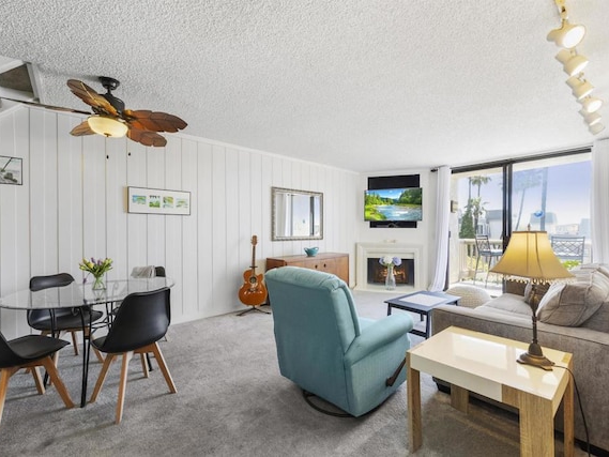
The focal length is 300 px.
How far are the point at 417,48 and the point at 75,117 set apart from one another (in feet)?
11.0

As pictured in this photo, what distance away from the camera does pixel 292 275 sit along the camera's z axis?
1.90 metres

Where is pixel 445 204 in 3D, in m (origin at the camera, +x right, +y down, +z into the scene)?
(2.55, -0.42, 5.45)

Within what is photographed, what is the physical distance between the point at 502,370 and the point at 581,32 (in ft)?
5.74

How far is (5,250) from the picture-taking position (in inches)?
108

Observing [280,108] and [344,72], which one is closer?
[344,72]

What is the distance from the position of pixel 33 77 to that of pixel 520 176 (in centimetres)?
616

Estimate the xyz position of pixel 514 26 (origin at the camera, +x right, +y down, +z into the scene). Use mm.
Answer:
(1221, -1177, 1762)

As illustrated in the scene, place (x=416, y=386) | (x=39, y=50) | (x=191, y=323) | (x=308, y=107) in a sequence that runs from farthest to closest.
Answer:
1. (x=191, y=323)
2. (x=308, y=107)
3. (x=39, y=50)
4. (x=416, y=386)

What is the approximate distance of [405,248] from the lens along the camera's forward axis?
19.1 feet

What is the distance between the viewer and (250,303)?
13.6ft

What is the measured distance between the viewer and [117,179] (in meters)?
3.36

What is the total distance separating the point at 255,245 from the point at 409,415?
3.25 m

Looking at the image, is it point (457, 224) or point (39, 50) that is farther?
point (457, 224)

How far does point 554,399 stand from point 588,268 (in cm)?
226

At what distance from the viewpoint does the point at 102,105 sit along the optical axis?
1.97 meters

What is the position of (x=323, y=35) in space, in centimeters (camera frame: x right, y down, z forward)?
(12, -119, 185)

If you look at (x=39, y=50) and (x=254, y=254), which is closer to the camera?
(x=39, y=50)

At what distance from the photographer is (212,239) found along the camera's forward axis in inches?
163

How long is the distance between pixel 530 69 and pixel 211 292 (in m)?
4.04

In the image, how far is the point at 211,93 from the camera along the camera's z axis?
2.65 meters

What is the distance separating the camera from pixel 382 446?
5.44ft

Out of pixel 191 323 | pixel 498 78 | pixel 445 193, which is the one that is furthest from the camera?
pixel 445 193
